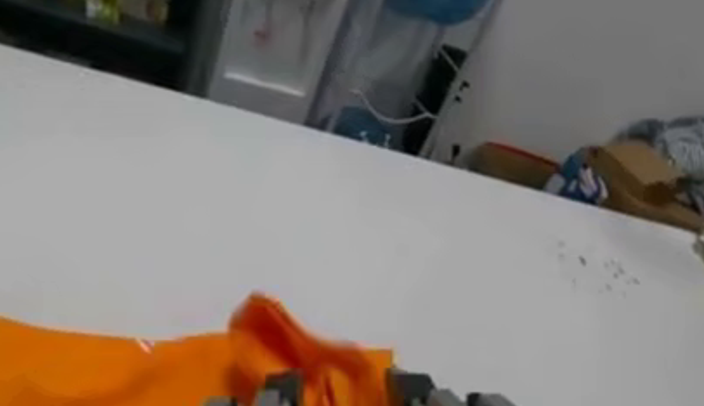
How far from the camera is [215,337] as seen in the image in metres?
0.326

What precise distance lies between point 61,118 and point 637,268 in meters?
0.645

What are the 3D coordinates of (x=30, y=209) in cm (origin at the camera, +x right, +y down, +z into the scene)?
(-22.1, 0.4, 38.0)

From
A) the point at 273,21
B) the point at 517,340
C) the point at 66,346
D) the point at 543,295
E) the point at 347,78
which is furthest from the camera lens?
the point at 347,78

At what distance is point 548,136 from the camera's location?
94.42 inches

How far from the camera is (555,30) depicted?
2.153 metres

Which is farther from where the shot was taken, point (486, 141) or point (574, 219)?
point (486, 141)

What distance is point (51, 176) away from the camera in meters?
0.416

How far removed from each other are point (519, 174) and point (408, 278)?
1.984 m

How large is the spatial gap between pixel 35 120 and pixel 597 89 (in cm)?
225.5

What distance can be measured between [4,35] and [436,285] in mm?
1728

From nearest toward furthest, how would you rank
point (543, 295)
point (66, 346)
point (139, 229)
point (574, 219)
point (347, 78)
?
point (66, 346) < point (139, 229) < point (543, 295) < point (574, 219) < point (347, 78)

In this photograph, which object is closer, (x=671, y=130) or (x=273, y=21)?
(x=273, y=21)

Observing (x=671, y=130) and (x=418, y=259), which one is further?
(x=671, y=130)

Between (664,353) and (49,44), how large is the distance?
1824mm

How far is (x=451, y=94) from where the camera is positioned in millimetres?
1831

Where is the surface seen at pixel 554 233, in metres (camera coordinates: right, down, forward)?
(0.238, 0.037, 0.681)

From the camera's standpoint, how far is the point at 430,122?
6.274 feet

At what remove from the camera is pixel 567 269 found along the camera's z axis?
24.25 inches

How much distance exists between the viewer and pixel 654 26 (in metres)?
2.229

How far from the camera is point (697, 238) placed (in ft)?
2.656

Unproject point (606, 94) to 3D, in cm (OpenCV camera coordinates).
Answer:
(100.9, -42.5, 234.5)

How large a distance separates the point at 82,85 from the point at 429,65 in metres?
1.673
